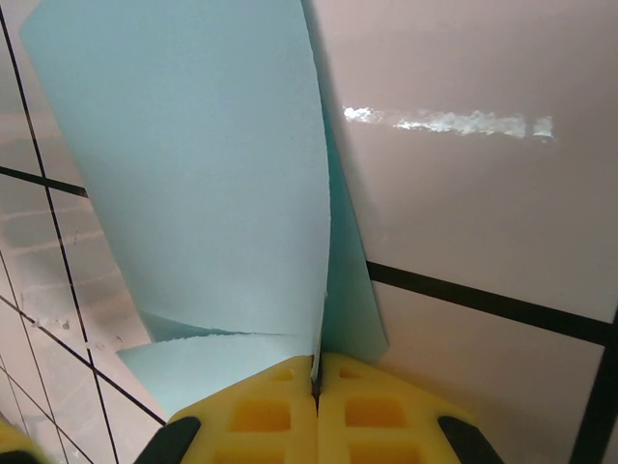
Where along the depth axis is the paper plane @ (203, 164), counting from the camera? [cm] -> 9.9 centimetres or so.
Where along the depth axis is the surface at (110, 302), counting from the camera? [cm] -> 16.1 centimetres or so.
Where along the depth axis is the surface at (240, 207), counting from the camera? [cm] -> 9.6 centimetres or so.
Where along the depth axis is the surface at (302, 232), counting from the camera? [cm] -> 8.7 centimetres or so.
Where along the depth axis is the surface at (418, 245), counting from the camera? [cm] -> 7.1 centimetres or so.
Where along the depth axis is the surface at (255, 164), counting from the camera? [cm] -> 8.8 centimetres or so.
